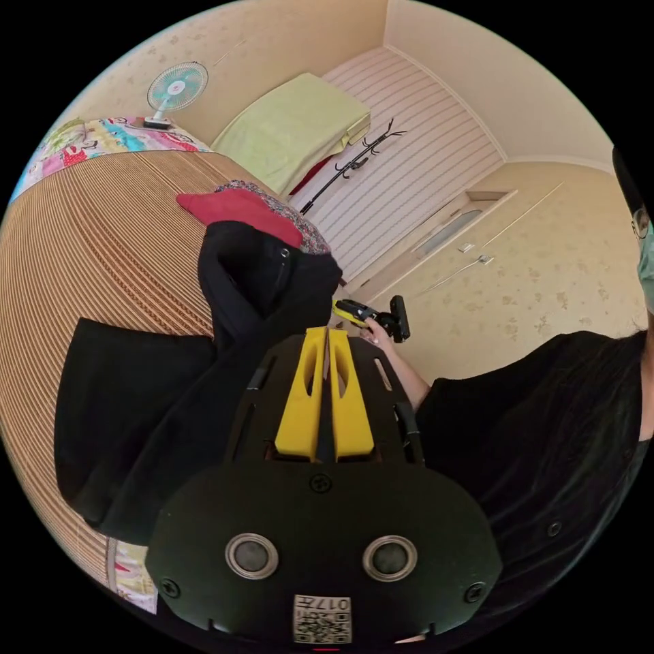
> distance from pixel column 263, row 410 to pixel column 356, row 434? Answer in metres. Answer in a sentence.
The real-world distance between pixel column 263, row 410 and pixel column 356, row 434 is approximately 0.038 m.
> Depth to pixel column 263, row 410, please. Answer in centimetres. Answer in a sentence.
Pixel column 263, row 410 lies at roughly 7.2 cm from the camera.
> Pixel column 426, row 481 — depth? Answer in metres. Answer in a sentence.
Pixel column 426, row 481 sits 0.044 m from the camera.
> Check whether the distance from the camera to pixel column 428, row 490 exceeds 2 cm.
yes
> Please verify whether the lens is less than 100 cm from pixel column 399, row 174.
no
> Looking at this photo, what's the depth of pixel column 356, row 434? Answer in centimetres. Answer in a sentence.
Pixel column 356, row 434 has a depth from the camera of 6.6 cm.
